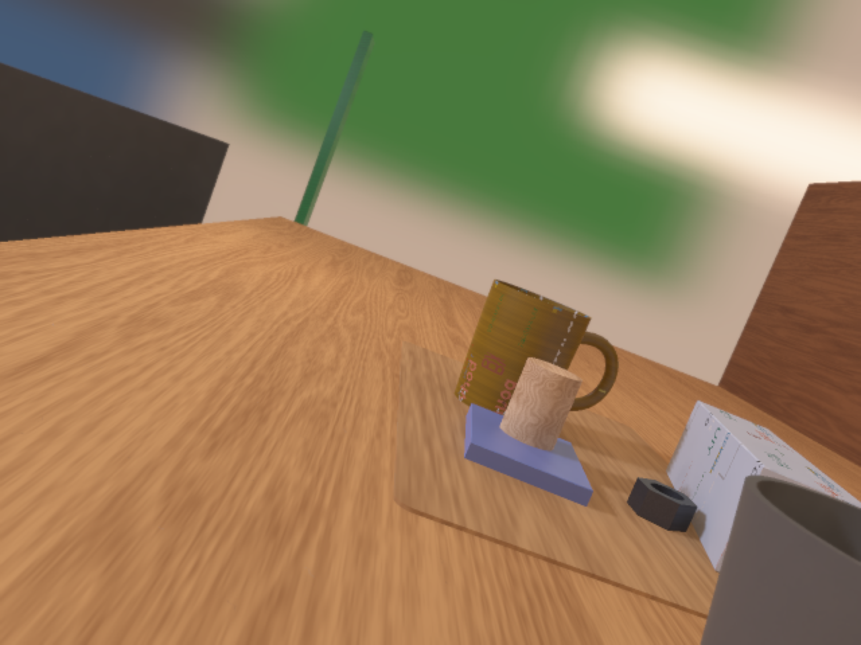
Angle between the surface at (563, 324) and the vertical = 1 degree
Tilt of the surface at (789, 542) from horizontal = 81 degrees
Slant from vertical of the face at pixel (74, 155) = 0 degrees
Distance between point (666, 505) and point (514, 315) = 16 centimetres
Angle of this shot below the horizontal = 7 degrees
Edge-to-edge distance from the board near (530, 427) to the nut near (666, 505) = 3 centimetres
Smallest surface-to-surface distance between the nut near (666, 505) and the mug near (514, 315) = 10 centimetres
